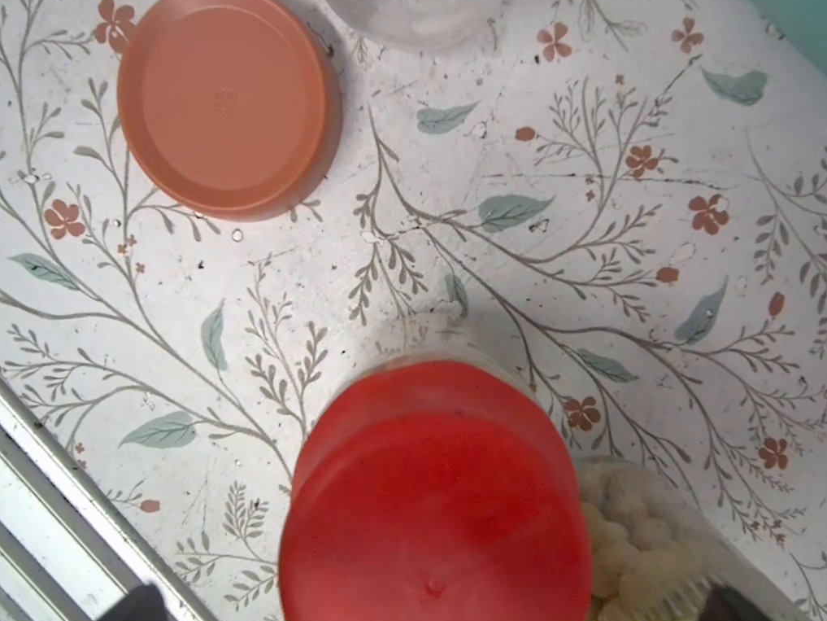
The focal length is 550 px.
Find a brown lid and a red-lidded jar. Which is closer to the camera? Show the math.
Brown lid: pixel (227, 85), depth ≈ 20.9 cm
Red-lidded jar: pixel (433, 549), depth ≈ 10.7 cm
Compare the depths: 10.7 < 20.9
Closer to the camera: red-lidded jar
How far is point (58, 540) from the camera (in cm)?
24.6
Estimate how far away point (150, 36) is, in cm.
20.5
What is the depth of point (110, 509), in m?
0.245
